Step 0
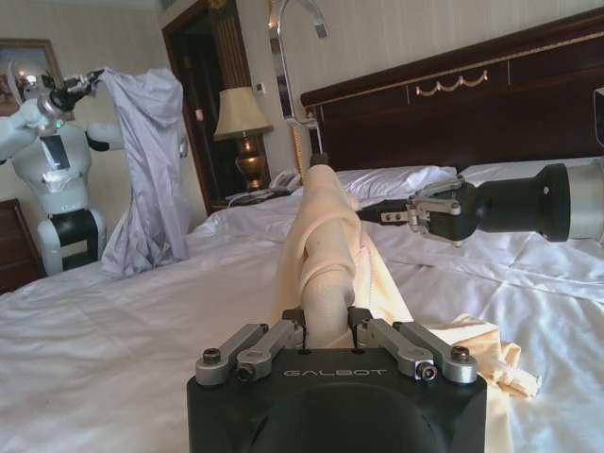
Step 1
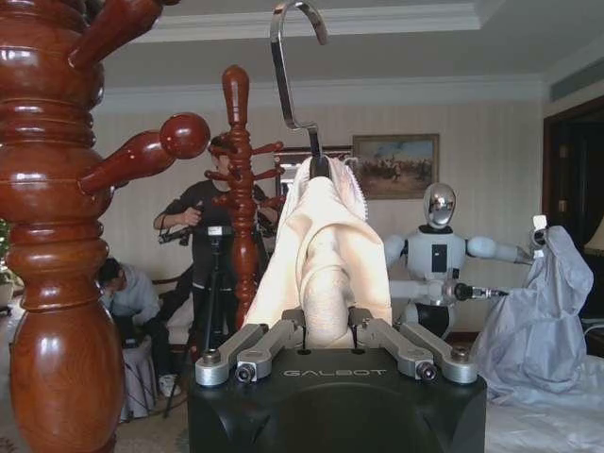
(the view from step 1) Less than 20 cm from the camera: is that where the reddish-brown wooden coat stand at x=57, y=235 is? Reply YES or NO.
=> NO
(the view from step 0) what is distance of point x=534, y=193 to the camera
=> 31.5 cm
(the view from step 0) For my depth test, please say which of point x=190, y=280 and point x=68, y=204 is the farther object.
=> point x=68, y=204
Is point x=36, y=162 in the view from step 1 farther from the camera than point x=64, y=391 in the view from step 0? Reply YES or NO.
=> NO
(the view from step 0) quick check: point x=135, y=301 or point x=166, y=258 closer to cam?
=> point x=135, y=301
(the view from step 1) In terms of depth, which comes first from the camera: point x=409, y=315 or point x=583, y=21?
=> point x=409, y=315
